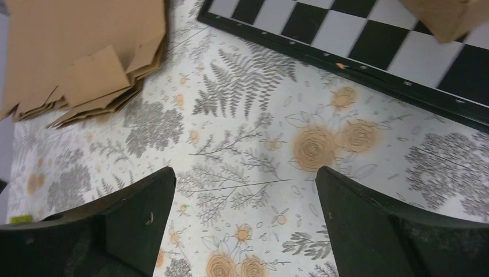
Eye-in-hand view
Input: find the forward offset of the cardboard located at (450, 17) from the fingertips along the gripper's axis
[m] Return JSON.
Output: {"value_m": 0.082}
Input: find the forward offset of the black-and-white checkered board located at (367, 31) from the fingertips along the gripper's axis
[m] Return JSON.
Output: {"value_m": 0.124}
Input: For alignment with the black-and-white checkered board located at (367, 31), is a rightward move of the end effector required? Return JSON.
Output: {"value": true}
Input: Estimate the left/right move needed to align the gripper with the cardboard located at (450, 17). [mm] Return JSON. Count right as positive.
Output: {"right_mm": 132}
